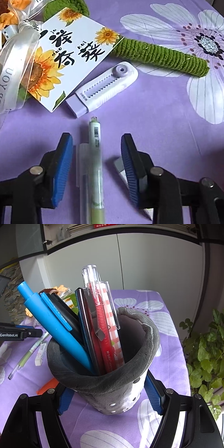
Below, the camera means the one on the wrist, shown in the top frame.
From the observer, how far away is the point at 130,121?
0.164 m

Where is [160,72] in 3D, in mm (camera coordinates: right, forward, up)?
(57, 191, 45)

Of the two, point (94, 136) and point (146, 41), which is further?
point (146, 41)

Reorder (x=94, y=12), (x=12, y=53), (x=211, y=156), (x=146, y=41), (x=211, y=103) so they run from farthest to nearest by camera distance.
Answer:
(x=94, y=12)
(x=146, y=41)
(x=211, y=103)
(x=211, y=156)
(x=12, y=53)

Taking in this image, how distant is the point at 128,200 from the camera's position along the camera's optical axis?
0.434ft

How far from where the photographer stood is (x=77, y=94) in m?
0.158

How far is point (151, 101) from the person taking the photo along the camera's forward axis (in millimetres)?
174

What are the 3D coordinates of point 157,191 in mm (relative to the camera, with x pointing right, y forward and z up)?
(22, 75, -39)

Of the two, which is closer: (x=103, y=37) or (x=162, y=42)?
(x=103, y=37)

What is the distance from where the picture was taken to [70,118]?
162 mm

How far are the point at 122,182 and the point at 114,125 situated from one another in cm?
5.3

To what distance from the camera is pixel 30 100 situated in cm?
16.7

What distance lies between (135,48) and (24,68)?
4.50 inches

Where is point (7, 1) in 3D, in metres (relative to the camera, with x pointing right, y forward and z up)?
(-0.147, 0.173, 0.154)

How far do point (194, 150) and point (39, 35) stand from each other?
188 mm

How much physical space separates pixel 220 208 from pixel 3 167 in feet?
0.563

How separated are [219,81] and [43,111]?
21.3cm

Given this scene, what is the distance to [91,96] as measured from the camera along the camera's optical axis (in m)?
0.157

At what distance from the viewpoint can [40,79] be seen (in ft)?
0.486

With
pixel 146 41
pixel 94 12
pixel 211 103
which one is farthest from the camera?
pixel 94 12

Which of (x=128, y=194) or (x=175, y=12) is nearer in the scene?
(x=128, y=194)

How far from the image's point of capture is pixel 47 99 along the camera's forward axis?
14.3 cm

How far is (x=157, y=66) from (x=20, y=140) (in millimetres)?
170
